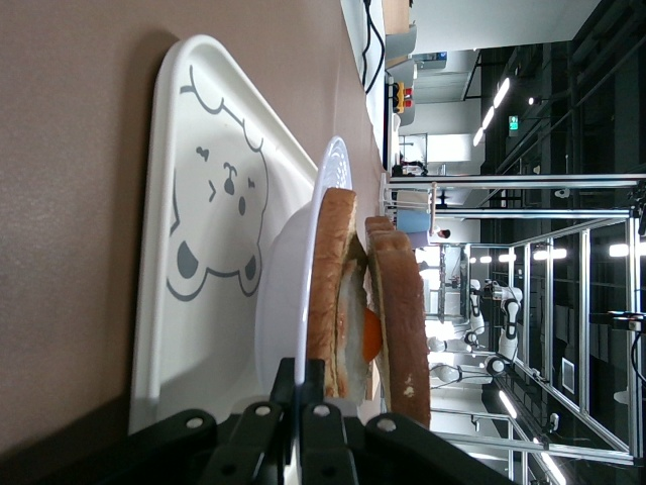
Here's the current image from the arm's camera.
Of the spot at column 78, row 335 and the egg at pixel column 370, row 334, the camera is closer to the spot at column 78, row 335.
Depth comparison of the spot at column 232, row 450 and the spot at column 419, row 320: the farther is the spot at column 419, row 320.
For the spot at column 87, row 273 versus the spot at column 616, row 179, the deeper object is the spot at column 616, row 179.
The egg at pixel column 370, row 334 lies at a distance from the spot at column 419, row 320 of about 29 millimeters.
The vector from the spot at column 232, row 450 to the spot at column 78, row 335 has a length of 59 millimeters.
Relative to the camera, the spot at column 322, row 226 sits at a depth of 194 millimeters.
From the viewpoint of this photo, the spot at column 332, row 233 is 193 millimeters away.
